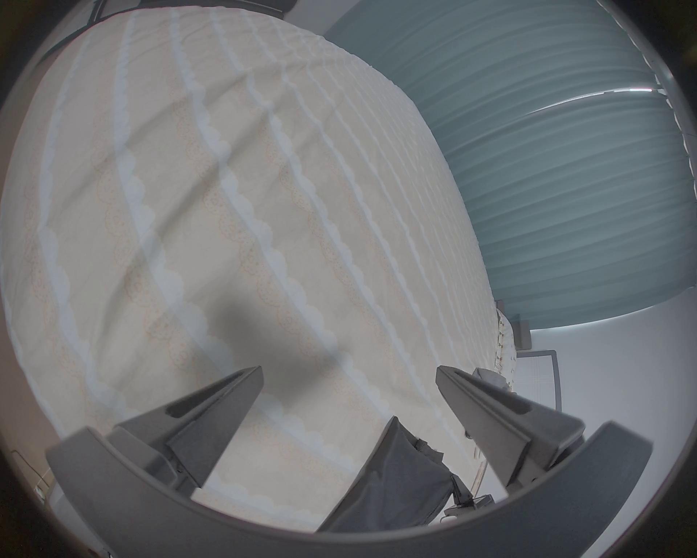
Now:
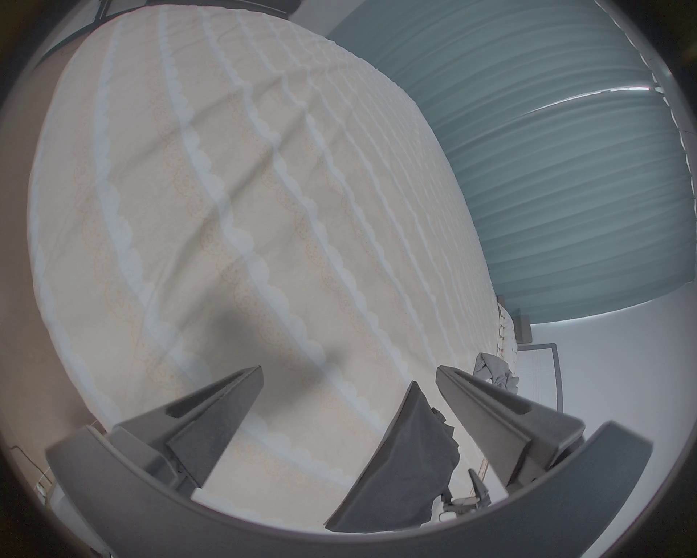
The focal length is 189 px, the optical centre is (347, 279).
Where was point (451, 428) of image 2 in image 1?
[439, 454]
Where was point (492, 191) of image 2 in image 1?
[493, 194]
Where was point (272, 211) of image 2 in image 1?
[214, 242]
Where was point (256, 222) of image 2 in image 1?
[193, 257]
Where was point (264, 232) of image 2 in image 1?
[203, 269]
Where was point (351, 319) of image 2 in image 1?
[314, 360]
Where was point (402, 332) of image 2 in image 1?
[381, 365]
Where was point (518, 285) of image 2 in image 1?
[519, 290]
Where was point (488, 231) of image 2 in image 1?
[489, 235]
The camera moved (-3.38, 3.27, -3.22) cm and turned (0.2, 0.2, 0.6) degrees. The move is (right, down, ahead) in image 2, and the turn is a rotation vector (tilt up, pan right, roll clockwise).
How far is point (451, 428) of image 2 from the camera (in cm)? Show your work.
In image 1: (439, 454)
Lens distortion: too large to triangulate
Depth by eye ≈ 30.5 cm
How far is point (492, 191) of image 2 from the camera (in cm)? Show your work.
In image 1: (493, 194)
Lens distortion: too large to triangulate
Depth by eye ≈ 110.4 cm
